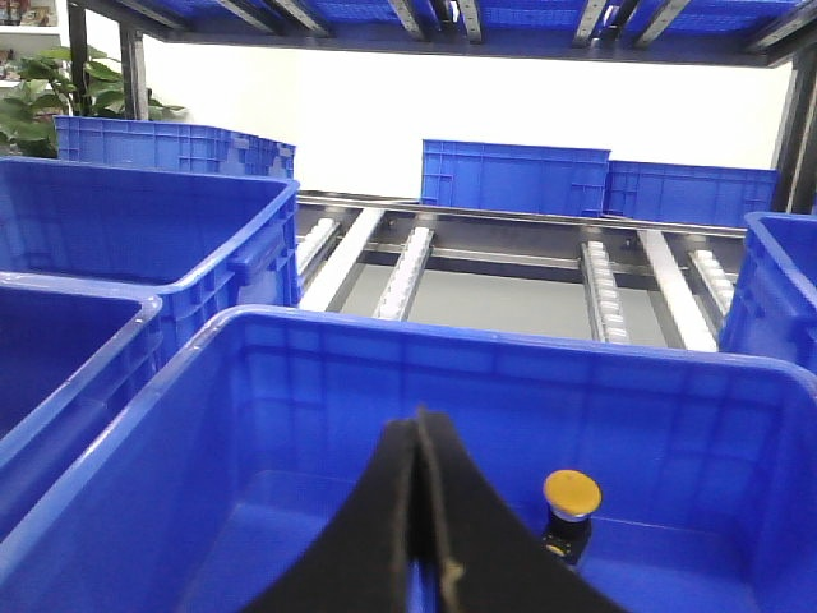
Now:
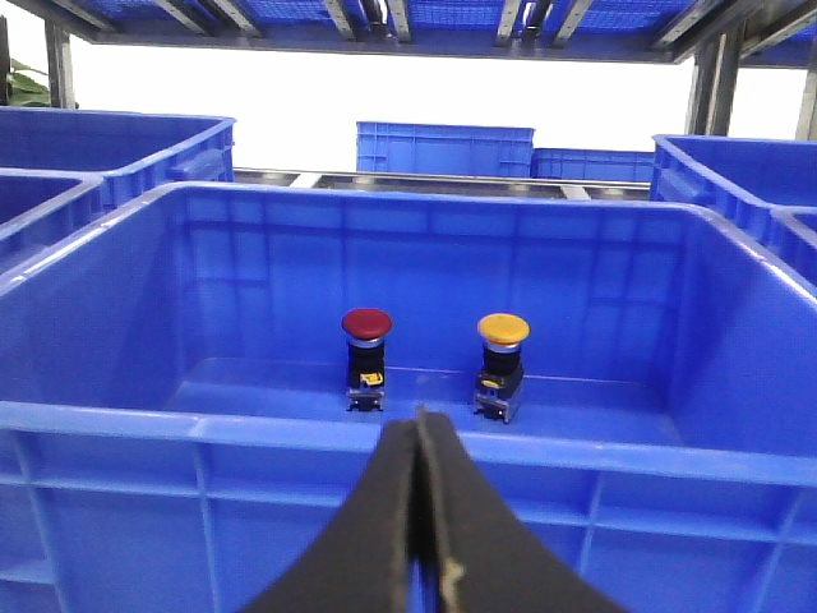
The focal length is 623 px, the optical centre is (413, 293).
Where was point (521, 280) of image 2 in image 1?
[593, 425]
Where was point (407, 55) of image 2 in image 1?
[479, 56]
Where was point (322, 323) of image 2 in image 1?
hidden
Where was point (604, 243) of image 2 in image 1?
[689, 397]
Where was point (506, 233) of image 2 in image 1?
[578, 379]
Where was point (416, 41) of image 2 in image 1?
[488, 41]
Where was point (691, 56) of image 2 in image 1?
[788, 62]
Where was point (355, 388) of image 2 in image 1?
hidden
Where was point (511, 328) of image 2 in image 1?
[580, 496]
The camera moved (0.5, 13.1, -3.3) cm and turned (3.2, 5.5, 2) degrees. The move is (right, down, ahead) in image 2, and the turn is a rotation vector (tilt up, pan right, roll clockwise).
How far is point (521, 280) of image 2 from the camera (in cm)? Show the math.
Match in image 1: (593, 425)
Lens distortion: small
Corrected for the turn = (593, 425) rotated by (-3.2, -5.5, -2) degrees = (537, 453)
Disparity in y = 453 − 280 = 173 px
Pixels from centre = 453 − 293 = 160 px
Depth = (focal length × move down − pixels from centre × move ahead) ÷ disparity = (623 × 13.1 − 160 × (-3.3)) ÷ 173 = (8161.3 − (-528)) ÷ 173 = 8689.3 ÷ 173 = 50.2 cm
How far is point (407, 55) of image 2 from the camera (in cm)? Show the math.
Match in image 1: (479, 56)
Lens distortion: small
Corrected for the turn = (479, 56) rotated by (-3.2, -5.5, -2) degrees = (411, 95)
Disparity in y = 95 − 55 = 40 px
Pixels from centre = 95 − 293 = -198 px
Depth = (focal length × move down − pixels from centre × move ahead) ÷ disparity = (623 × 13.1 − (-198) × (-3.3)) ÷ 40 = (8161.3 − 653.4) ÷ 40 = 7507.9 ÷ 40 = 187.7 cm
